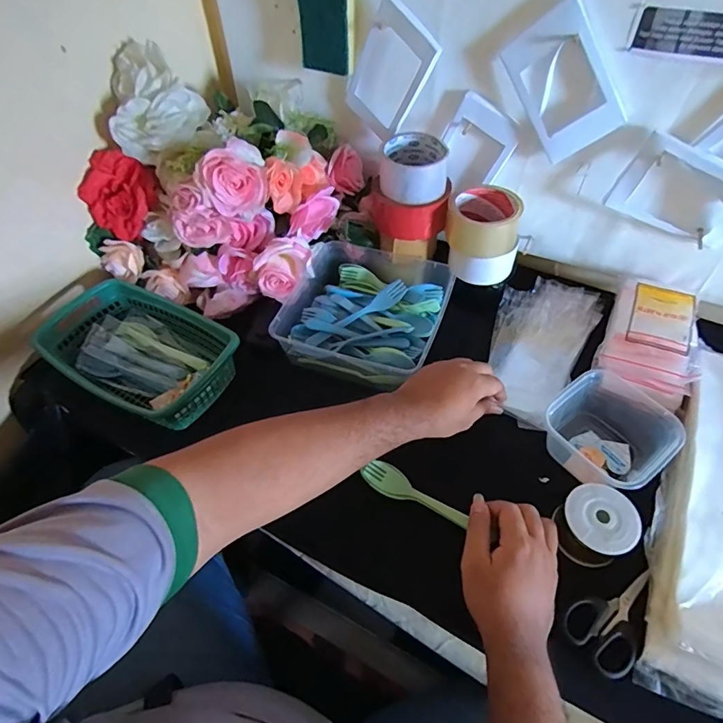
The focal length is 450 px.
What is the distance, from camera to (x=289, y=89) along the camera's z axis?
2.229 ft

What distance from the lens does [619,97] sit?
0.497 metres

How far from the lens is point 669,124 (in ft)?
1.620

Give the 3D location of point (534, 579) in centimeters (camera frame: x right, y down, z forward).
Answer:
(15.1, 19.0, 37.8)

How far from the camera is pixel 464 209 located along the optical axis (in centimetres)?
61.1

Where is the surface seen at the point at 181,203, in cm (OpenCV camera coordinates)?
(-22.2, -19.4, 56.6)

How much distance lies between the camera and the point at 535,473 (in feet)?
1.613

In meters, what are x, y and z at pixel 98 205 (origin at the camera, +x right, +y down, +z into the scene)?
(-0.356, -0.211, 0.622)

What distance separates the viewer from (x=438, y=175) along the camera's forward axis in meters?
0.570

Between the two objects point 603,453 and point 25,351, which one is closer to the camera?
point 603,453

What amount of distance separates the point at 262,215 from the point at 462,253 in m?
0.281

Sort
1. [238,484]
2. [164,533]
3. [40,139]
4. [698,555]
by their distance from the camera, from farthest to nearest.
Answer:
1. [40,139]
2. [698,555]
3. [238,484]
4. [164,533]

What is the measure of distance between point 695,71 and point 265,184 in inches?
18.80

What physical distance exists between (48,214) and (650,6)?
0.903 m

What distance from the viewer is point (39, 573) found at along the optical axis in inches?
9.60

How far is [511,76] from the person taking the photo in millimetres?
533

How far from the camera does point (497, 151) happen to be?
624mm

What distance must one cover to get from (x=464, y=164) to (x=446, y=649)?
611mm

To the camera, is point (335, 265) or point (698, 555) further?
point (335, 265)

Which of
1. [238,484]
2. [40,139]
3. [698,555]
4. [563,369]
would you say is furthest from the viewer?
[40,139]

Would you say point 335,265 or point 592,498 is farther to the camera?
point 335,265

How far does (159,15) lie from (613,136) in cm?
65.0

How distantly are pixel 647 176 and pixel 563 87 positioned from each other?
5.54 inches
